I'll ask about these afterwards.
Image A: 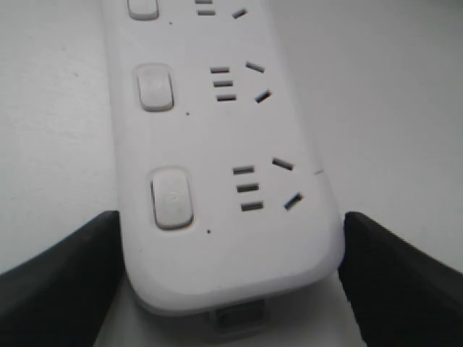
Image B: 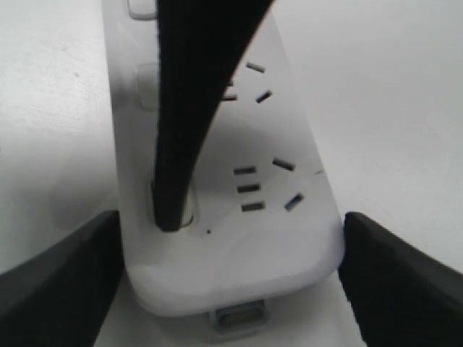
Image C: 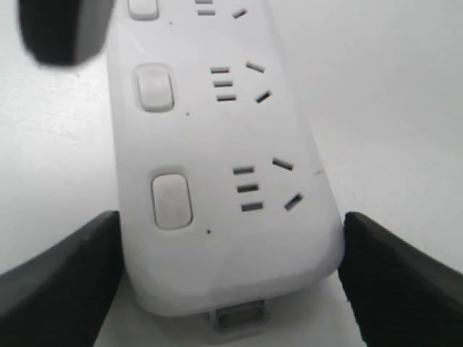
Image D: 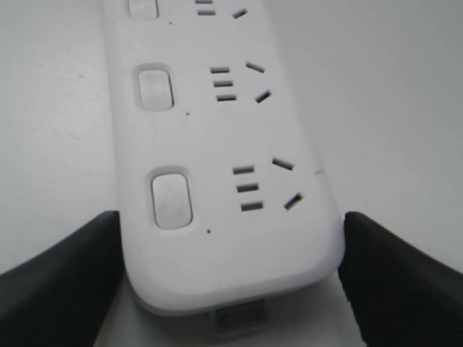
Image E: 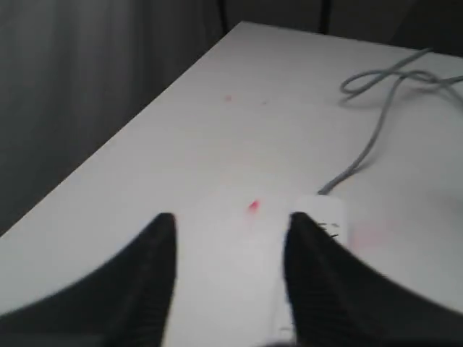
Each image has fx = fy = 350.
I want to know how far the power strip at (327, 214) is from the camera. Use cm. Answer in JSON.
{"value_cm": 43.2}
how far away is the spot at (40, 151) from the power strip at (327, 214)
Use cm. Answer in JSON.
{"value_cm": 72.2}
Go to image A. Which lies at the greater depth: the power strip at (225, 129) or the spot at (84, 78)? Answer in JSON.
{"value": "spot at (84, 78)"}
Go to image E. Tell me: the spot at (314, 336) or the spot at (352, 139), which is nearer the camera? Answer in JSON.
{"value": "spot at (314, 336)"}
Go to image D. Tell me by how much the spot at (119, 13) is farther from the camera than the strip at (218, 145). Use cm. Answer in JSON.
{"value_cm": 2.0}
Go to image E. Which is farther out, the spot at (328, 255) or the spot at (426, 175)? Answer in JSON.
{"value": "spot at (426, 175)"}
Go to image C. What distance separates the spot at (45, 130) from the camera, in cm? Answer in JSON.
{"value_cm": 14.8}
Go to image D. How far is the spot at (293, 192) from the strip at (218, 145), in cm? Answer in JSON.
{"value_cm": 3.0}
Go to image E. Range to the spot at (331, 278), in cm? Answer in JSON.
{"value_cm": 7.7}
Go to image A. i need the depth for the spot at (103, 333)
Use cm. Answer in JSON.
{"value_cm": 12.0}
